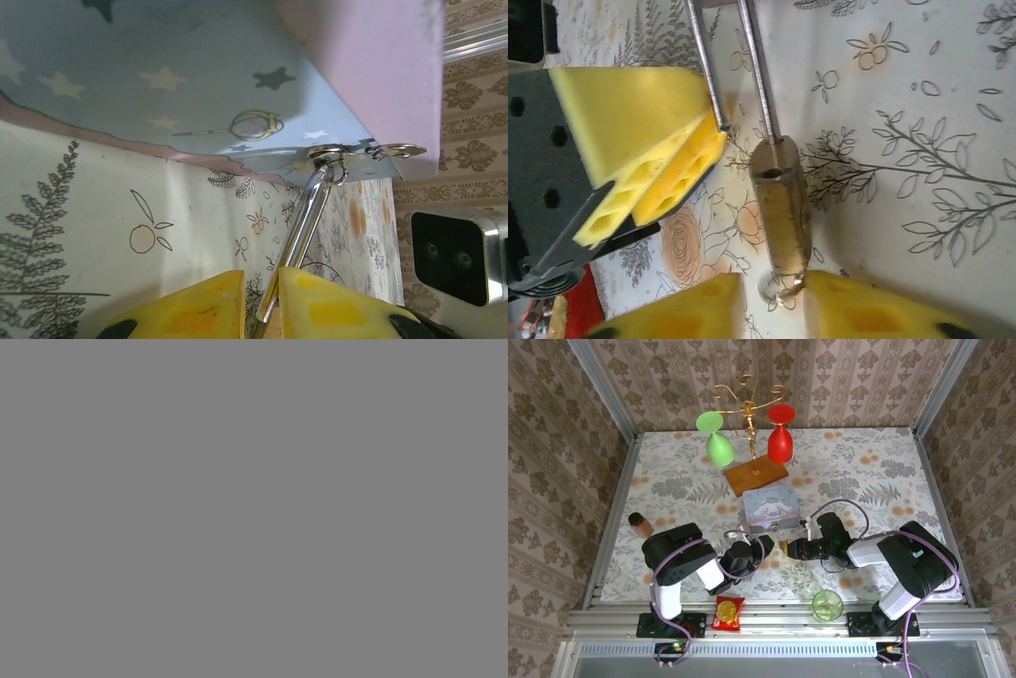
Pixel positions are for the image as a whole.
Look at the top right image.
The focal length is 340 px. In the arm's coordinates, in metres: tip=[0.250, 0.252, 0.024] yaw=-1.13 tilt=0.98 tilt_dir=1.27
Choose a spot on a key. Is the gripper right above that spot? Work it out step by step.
Key: pixel (780, 288)
Going straight down, the gripper lands at: (778, 287)
Gap right in the image ≈ -0.016 m
Gap up in the image ≈ -0.005 m
Image right, in the arm's axes = (cos(yaw), sin(yaw)) = (cos(-1.13), sin(-1.13)) = (0.427, -0.904)
Image up, in the arm's axes = (-sin(yaw), cos(yaw)) = (0.904, 0.427)
Move = gap right · image right + gap up · image up = -0.016 · (0.427, -0.904) + (-0.005) · (0.904, 0.427) = (-0.011, 0.012) m
Goal = tip + move = (0.250, 0.252) + (-0.011, 0.012) = (0.239, 0.264) m
Distance to move = √((-0.011)² + 0.012²) = 0.016 m
Lined up (within 0.02 m)? 0.016 < 0.02, so yes
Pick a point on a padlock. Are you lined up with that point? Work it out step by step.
Padlock: pixel (782, 211)
Going straight down, the gripper lands at: (778, 287)
Gap right in the image ≈ 0.010 m
Gap up in the image ≈ 0.021 m
Image right, in the arm's axes = (cos(yaw), sin(yaw)) = (cos(-1.13), sin(-1.13)) = (0.427, -0.904)
Image up, in the arm's axes = (-sin(yaw), cos(yaw)) = (0.904, 0.427)
Move = gap right · image right + gap up · image up = 0.010 · (0.427, -0.904) + 0.021 · (0.904, 0.427) = (0.023, 0.000) m
Goal = tip + move = (0.250, 0.252) + (0.023, 0.000) = (0.273, 0.252) m
Distance to move = √(0.023² + 0.000²) = 0.023 m
Lined up (within 0.02 m)? 0.023 ≥ 0.02, so no
